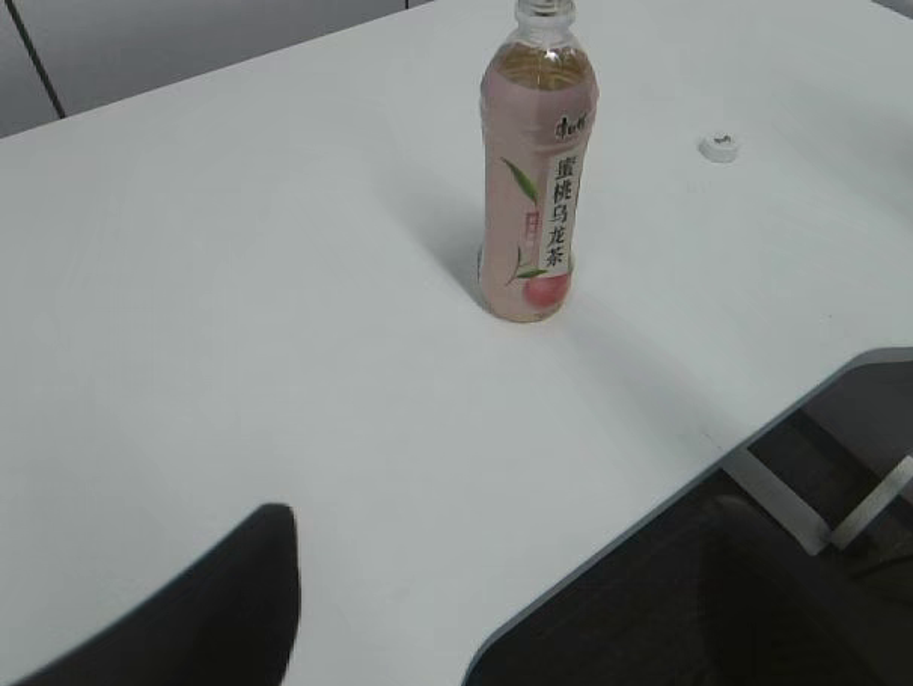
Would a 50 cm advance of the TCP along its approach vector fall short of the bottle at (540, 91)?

no

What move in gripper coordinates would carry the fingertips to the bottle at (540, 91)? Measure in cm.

It's 2.4 cm to the right, 5.7 cm up and 29.2 cm forward.

